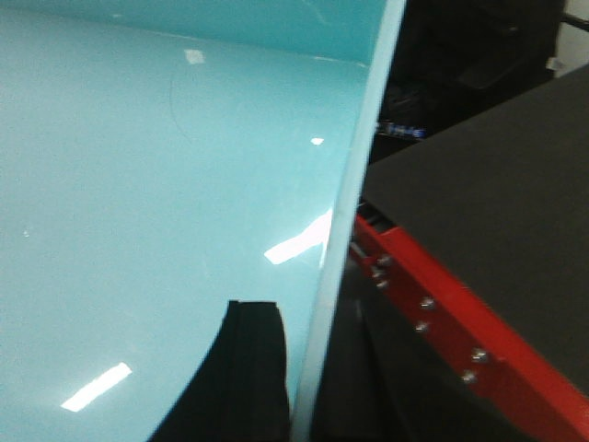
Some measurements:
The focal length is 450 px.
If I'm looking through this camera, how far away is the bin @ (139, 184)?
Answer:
approx. 21.3cm
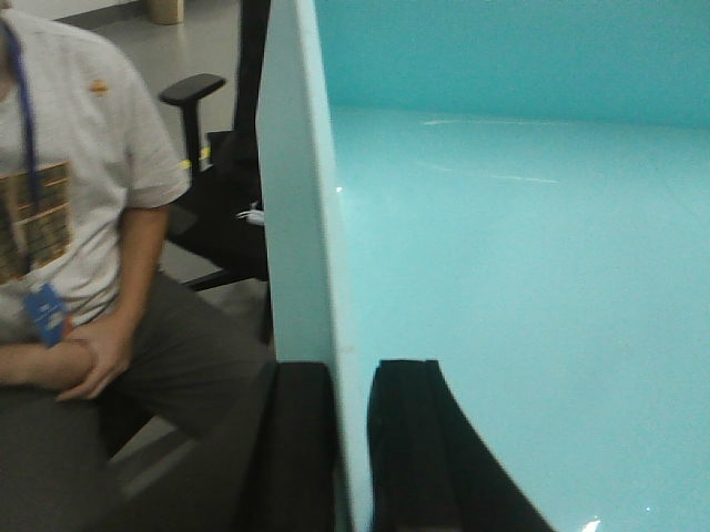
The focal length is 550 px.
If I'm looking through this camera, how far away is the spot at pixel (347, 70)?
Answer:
approx. 24.7cm
